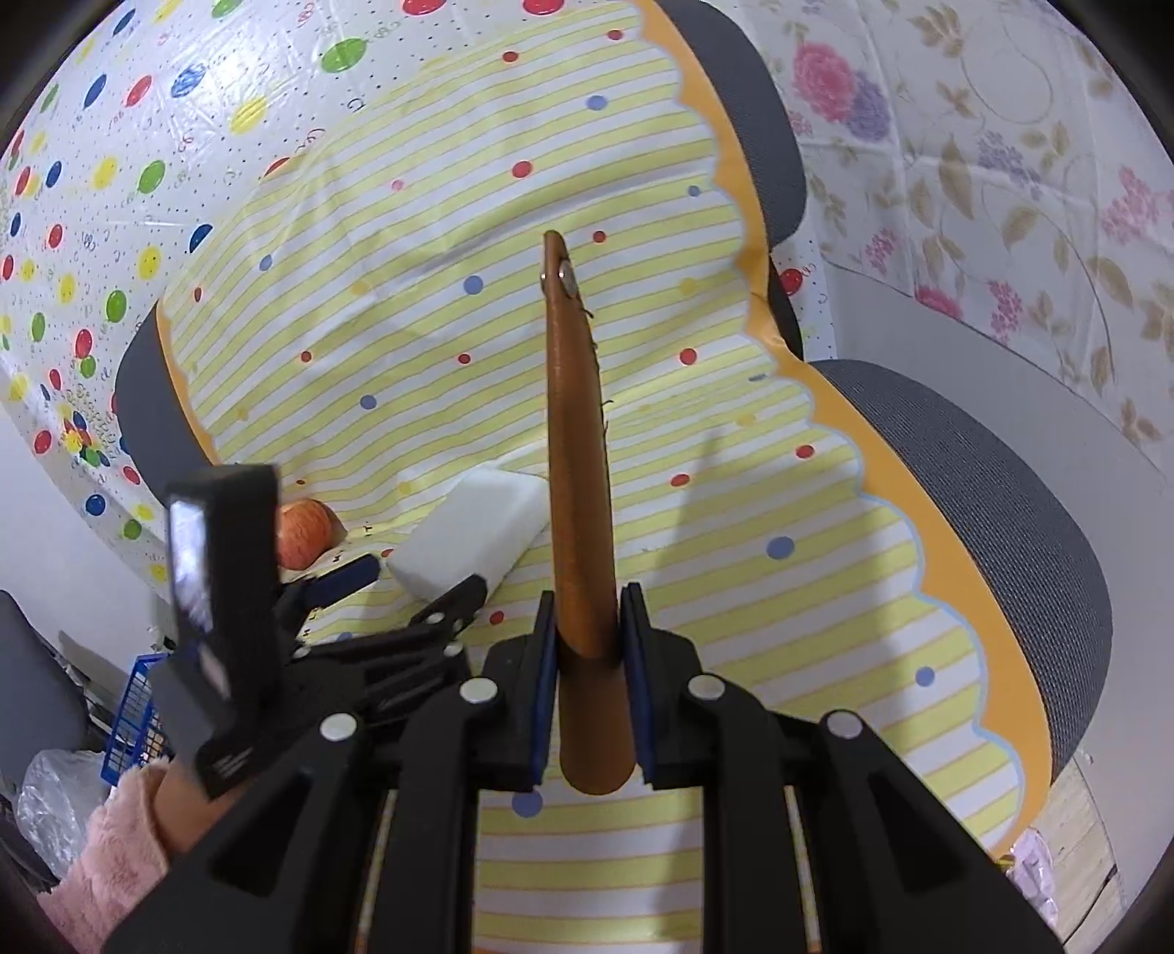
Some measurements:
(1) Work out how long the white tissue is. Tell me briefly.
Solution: The estimated length of the white tissue is 11.0 centimetres.
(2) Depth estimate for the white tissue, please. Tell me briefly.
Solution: Looking through the camera, the white tissue is about 28.3 centimetres away.
